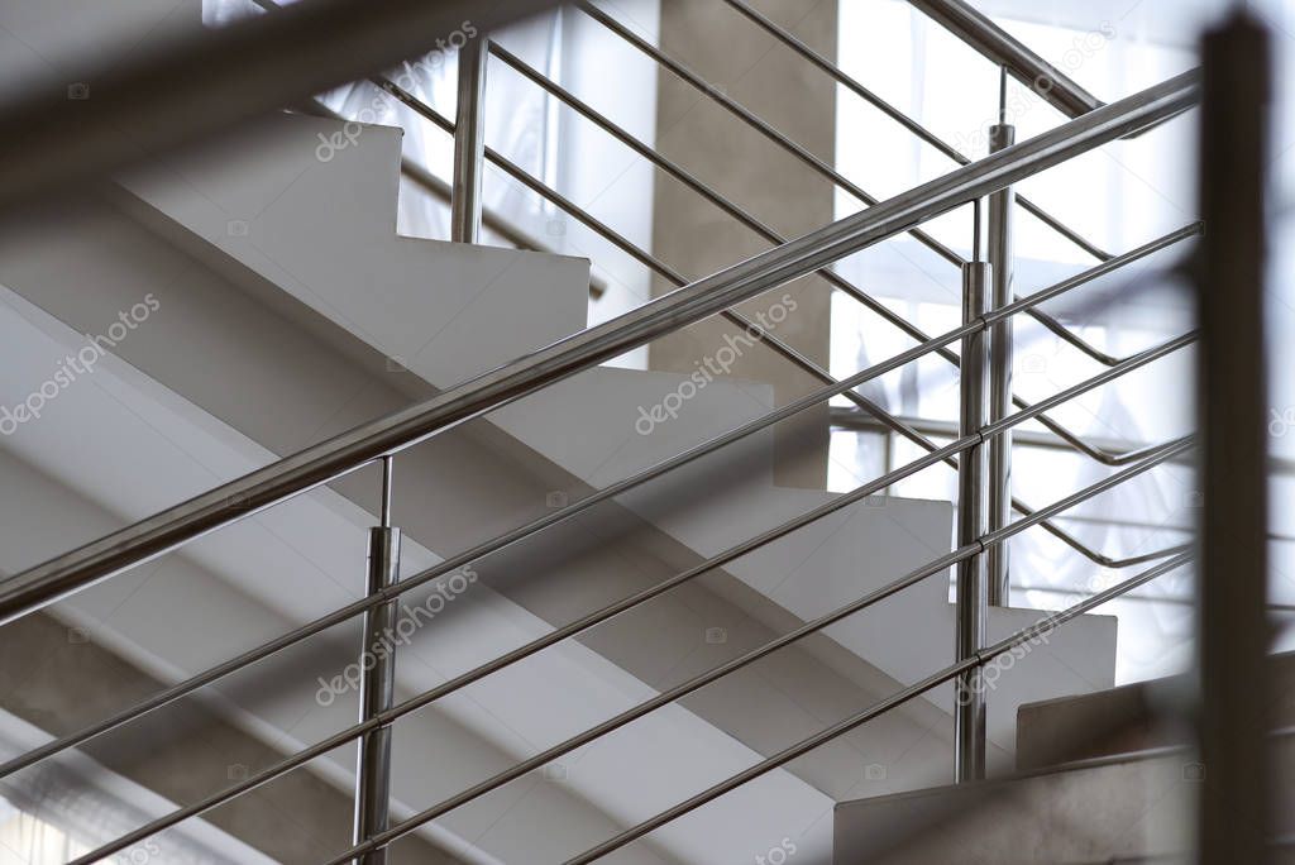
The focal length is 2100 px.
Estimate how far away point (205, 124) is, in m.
3.644
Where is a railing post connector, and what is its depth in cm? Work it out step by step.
Position in the image: (973, 530)
Edge pixels: (969, 778), (976, 262)
Size in pixels = √((976 - 969)² + (778 - 262)²) = 516 px
Actual size ≈ 80.0 cm
Depth = focal length × actual size / size in pixels = 2100 × 80.0 / 516 = 325.6 cm
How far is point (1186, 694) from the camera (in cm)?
177.1
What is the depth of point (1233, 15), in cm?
174.6
